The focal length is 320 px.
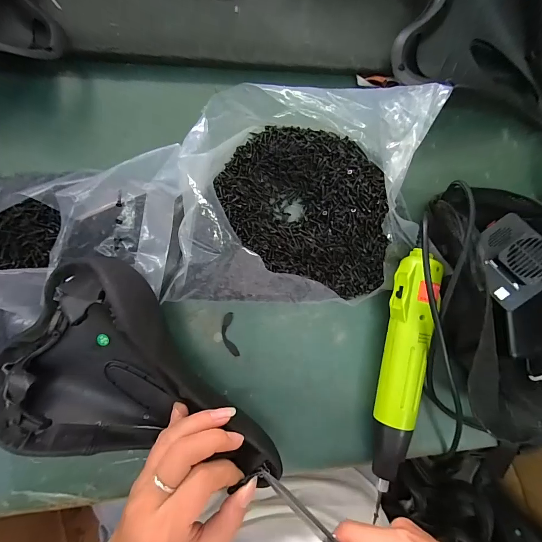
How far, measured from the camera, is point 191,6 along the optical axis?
0.330 metres

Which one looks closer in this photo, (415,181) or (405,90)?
(405,90)

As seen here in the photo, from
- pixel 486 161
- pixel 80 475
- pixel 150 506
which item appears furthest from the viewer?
pixel 486 161

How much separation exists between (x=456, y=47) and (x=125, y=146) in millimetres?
376

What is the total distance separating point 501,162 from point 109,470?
554 mm

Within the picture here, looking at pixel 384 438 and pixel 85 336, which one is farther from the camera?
pixel 384 438

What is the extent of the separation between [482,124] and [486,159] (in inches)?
1.73

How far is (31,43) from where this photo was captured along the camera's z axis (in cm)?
30.0

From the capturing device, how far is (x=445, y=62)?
35.1cm

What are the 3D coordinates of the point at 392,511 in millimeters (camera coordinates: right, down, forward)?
(245, 483, 637)

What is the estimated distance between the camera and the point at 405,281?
0.317 metres

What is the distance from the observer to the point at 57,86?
0.336 metres

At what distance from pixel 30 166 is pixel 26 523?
0.429 metres

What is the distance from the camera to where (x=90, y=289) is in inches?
9.62

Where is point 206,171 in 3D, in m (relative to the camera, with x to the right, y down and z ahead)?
(-0.054, -0.085, 0.269)

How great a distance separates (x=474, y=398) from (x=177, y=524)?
0.269 metres

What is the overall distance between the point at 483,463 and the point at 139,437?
32.00 inches

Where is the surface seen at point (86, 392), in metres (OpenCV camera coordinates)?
(-0.162, 0.107, 0.278)

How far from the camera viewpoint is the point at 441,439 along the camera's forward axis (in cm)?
35.2

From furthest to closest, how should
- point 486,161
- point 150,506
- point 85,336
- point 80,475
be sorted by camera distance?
point 486,161 → point 80,475 → point 85,336 → point 150,506

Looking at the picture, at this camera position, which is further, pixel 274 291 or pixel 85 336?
pixel 274 291

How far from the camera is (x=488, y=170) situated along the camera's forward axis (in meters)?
0.385

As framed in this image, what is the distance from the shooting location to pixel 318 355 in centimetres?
34.3
